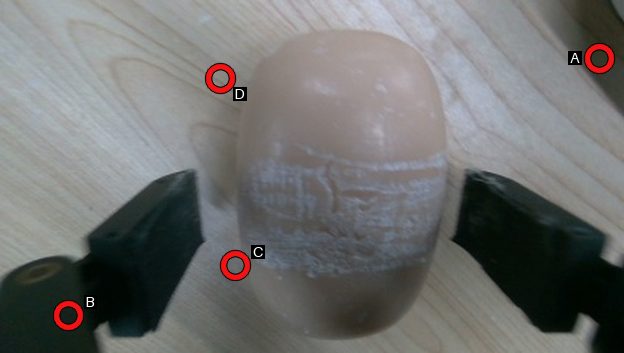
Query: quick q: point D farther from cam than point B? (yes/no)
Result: yes
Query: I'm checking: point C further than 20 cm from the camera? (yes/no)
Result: no
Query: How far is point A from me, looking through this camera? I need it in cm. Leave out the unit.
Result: 9.5
